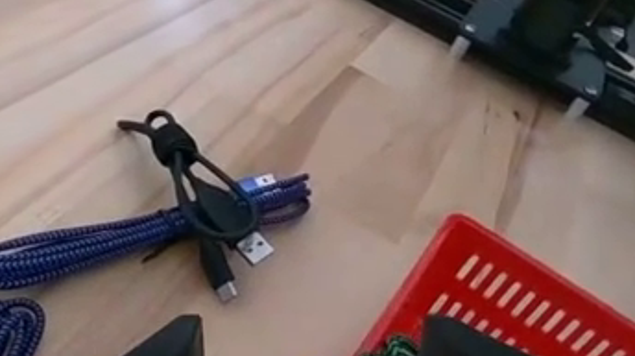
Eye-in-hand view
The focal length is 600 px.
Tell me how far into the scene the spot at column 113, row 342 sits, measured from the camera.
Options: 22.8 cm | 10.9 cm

22.8 cm

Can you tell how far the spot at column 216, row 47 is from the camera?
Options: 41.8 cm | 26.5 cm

41.8 cm

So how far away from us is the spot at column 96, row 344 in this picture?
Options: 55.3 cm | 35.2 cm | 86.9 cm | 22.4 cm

22.4 cm

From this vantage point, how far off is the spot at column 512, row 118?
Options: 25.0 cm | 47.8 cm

47.8 cm

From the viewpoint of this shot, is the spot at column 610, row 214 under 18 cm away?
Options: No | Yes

No

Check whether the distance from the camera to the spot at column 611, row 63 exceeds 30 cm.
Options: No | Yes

Yes

